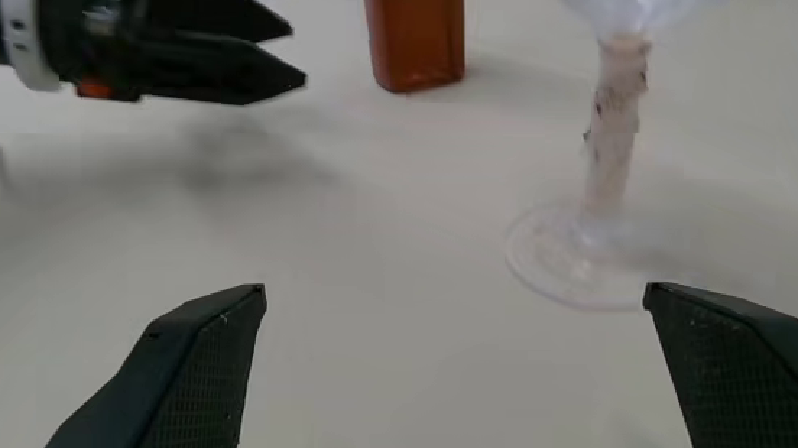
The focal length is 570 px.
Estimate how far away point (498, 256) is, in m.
0.209
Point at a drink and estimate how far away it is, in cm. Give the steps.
Pixel: (417, 16)
Opposite edges: (370, 37), (463, 31)
Size in pixels = √((463 − 370)² + (37 − 31)²) = 93 px
Actual size ≈ 5.7 cm
Distance = focal length × actual size ÷ size in pixels = 570 × 5.7 ÷ 93 = 34.9 cm
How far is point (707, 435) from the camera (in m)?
0.083
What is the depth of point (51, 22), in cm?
22.5
